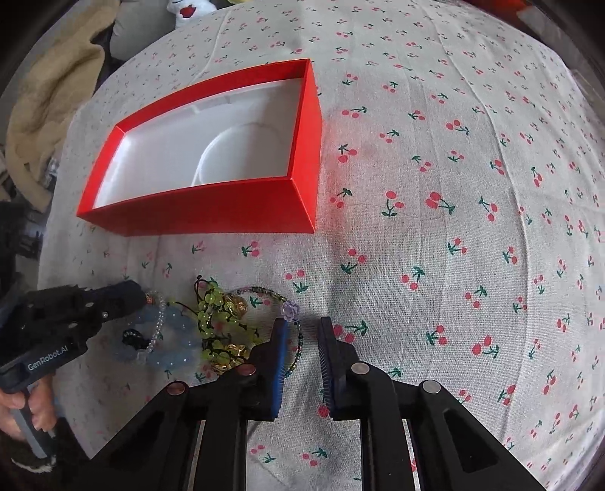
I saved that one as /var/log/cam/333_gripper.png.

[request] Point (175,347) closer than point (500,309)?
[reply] nope
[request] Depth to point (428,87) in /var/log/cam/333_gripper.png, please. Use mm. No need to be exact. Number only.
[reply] 127
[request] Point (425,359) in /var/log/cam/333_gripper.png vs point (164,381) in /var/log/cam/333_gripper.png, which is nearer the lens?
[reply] point (425,359) in /var/log/cam/333_gripper.png
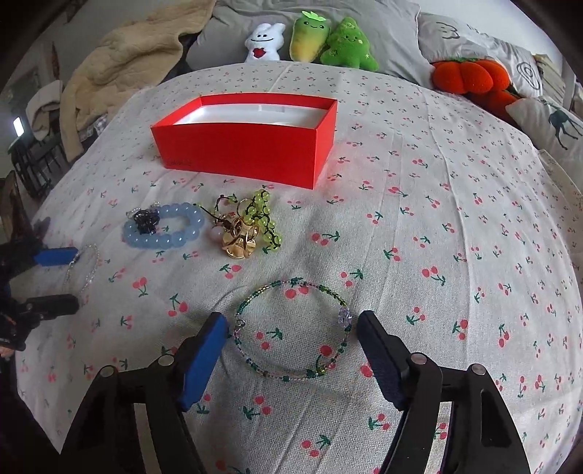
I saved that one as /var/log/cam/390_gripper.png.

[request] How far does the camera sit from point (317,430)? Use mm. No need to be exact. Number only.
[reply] 78
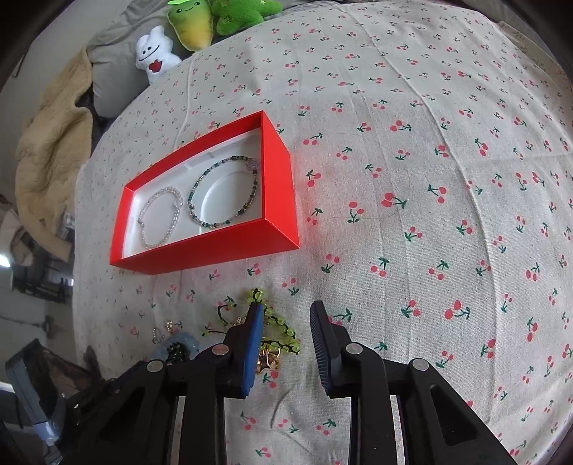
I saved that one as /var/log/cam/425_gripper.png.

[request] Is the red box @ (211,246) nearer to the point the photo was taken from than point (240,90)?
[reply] yep
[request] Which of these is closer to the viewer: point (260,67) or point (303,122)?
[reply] point (303,122)
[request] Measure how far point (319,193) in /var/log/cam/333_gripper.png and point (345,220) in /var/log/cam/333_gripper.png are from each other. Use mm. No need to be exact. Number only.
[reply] 25
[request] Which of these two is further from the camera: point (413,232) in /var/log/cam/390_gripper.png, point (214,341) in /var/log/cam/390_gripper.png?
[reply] point (413,232) in /var/log/cam/390_gripper.png
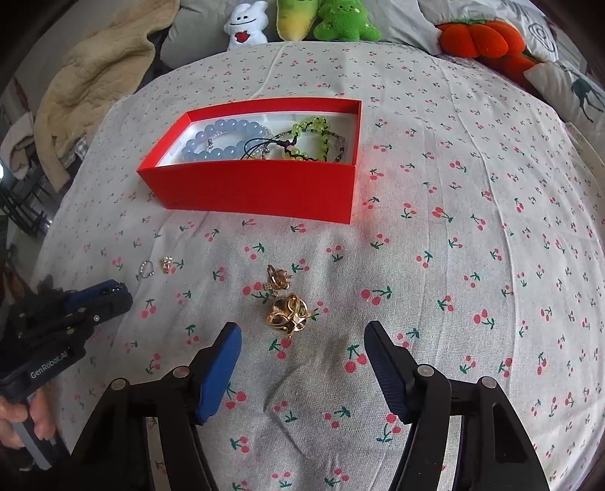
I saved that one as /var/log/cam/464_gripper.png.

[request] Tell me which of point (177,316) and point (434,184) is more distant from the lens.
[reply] point (434,184)
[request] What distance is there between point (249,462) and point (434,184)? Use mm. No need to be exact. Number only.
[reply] 242
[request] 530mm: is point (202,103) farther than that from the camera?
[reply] nope
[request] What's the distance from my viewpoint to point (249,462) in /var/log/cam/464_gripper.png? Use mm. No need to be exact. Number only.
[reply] 94
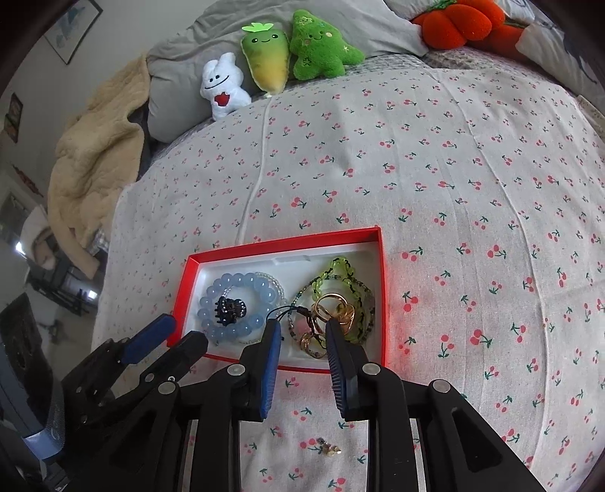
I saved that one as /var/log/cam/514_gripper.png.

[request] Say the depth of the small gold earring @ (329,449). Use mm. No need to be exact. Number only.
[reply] 135
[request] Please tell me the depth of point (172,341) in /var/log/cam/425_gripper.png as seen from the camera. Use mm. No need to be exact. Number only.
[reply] 177
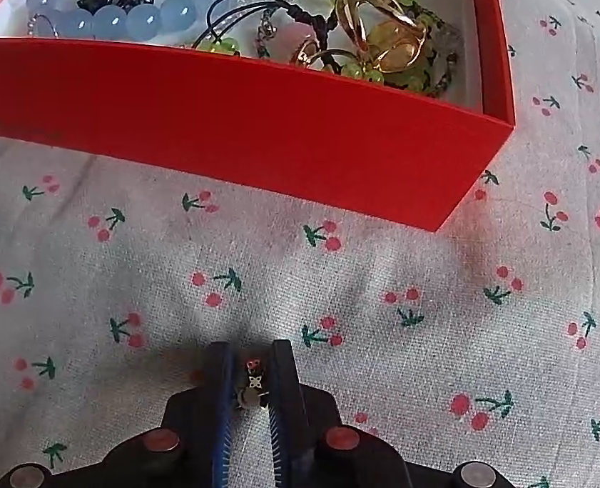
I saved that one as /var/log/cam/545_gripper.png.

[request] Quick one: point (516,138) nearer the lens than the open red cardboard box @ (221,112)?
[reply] nope
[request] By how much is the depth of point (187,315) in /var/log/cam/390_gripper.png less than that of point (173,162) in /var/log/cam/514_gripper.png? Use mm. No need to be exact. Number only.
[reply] 283
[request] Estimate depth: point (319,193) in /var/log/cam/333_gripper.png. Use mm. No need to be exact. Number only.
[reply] 133
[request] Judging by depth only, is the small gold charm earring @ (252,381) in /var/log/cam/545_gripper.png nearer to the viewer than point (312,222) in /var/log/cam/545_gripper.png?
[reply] yep
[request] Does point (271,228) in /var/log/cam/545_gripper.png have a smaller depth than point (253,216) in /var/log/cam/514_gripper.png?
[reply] yep
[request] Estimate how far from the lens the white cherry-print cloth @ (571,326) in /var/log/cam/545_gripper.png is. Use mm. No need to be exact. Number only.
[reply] 120
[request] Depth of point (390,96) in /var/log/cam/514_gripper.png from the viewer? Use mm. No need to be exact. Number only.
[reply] 246
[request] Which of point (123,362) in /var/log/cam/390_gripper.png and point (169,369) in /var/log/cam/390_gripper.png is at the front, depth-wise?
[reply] point (169,369) in /var/log/cam/390_gripper.png
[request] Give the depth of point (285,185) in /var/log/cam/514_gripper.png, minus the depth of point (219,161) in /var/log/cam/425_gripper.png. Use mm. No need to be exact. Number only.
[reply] 101
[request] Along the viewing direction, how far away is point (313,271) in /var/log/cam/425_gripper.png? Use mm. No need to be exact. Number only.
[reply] 146
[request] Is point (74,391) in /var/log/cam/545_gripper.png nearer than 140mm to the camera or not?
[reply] yep
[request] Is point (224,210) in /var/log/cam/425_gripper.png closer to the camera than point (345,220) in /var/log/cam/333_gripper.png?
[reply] nope
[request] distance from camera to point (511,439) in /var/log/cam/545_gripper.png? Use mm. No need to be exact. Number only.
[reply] 107
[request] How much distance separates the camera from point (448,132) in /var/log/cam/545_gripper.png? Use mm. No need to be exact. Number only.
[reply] 94
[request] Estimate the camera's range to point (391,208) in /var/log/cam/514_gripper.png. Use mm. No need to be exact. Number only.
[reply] 197
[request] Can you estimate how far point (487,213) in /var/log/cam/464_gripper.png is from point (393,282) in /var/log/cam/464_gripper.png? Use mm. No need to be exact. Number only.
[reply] 117
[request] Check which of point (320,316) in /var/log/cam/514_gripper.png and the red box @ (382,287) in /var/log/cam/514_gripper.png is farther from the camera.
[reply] point (320,316) in /var/log/cam/514_gripper.png
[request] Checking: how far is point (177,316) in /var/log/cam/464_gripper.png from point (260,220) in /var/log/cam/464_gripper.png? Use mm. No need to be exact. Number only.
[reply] 94
